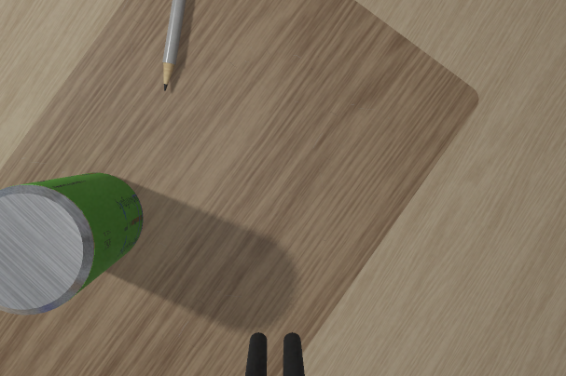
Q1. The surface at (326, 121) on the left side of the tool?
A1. no

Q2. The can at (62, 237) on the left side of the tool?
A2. yes

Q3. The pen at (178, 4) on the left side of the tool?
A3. yes

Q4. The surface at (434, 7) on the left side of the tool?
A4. no

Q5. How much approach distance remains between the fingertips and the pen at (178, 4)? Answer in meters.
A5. around 0.230 m

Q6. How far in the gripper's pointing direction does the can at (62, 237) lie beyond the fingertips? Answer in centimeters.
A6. around 11.3 cm

